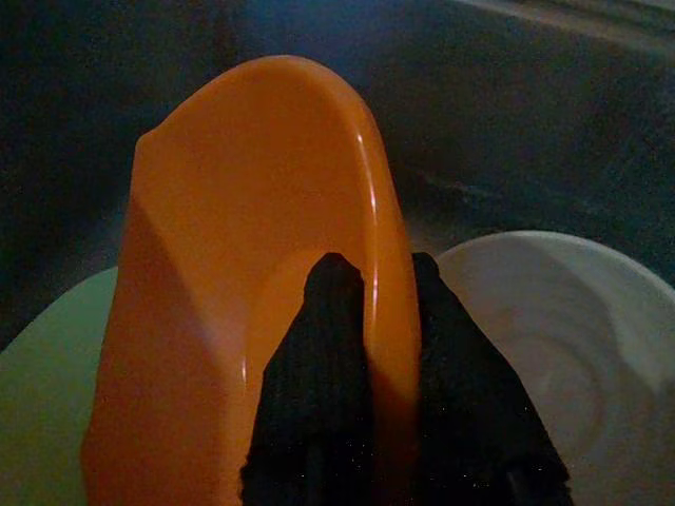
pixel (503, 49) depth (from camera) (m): 0.225
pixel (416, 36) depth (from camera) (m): 0.231
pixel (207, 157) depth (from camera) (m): 0.176
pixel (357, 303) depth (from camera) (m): 0.075
